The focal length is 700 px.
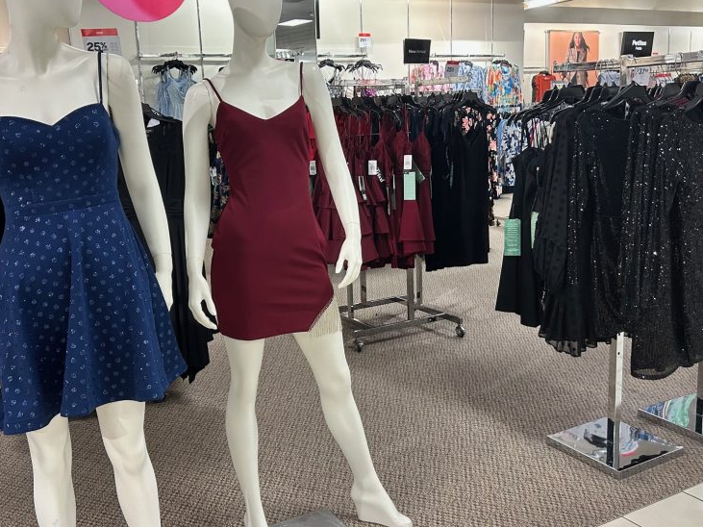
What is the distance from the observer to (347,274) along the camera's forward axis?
79.8 inches

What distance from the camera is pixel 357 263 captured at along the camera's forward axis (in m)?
2.03

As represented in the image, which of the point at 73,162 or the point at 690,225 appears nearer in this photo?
the point at 73,162

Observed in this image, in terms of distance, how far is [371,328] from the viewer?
14.2 feet

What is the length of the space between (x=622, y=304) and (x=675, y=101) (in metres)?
0.73

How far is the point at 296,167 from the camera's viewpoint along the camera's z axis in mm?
1943

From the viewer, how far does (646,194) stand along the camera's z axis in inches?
94.9

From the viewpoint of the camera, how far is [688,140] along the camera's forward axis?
238 cm

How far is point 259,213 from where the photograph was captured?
189 cm

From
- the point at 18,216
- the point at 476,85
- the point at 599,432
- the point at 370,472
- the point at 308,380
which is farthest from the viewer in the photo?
the point at 476,85

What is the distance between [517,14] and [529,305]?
8688mm

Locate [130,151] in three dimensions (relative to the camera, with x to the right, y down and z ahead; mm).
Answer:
(-531, -269, 1636)

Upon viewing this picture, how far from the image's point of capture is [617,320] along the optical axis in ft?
8.44

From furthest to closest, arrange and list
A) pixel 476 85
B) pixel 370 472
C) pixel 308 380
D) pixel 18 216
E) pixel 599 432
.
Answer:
pixel 476 85
pixel 308 380
pixel 599 432
pixel 370 472
pixel 18 216

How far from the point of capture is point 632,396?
346 cm

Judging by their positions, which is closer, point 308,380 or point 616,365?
point 616,365

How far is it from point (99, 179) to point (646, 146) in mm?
1776

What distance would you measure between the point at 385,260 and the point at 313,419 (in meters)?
1.10

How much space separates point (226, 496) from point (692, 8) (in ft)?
53.9

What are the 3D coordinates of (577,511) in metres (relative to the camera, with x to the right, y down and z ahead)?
(0.78, 0.86, 2.49)

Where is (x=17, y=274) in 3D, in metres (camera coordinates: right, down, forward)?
(-0.71, 0.02, 1.45)

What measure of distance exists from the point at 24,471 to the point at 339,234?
183 cm

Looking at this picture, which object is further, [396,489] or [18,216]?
[396,489]
